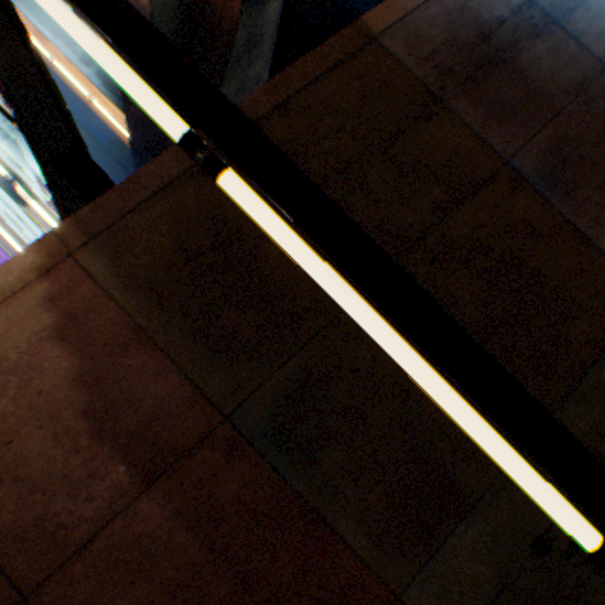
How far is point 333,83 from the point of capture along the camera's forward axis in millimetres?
4894

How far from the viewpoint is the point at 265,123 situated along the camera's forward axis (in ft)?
15.3

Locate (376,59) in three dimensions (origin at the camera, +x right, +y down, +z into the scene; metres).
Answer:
(0.61, -1.94, 5.06)

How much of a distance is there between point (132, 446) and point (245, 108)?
103 inches

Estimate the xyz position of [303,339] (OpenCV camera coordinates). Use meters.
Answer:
(0.01, 0.27, 4.05)

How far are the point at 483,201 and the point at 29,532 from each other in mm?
3858

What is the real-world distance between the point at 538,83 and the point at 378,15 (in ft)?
4.81

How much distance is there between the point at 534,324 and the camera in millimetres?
4369

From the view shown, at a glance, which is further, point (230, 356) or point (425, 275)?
point (425, 275)

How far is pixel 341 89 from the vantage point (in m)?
4.89

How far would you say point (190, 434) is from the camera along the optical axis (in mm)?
3696

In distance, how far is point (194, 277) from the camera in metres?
4.10

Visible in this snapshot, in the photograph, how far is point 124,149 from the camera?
42.1 meters

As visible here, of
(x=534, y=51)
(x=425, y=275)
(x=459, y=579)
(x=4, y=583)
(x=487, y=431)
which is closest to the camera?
(x=487, y=431)

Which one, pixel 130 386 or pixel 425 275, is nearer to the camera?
pixel 130 386

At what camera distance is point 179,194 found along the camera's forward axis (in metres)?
4.32

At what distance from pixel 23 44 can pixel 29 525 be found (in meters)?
3.46

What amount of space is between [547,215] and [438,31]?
1854 millimetres

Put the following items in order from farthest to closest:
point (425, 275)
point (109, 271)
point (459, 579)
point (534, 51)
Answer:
1. point (534, 51)
2. point (425, 275)
3. point (109, 271)
4. point (459, 579)

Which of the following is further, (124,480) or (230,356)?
(230,356)

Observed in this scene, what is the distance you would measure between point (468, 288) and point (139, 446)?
8.31 feet

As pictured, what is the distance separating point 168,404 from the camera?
147 inches

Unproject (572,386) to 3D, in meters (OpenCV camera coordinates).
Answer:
(1.94, 0.62, 4.23)
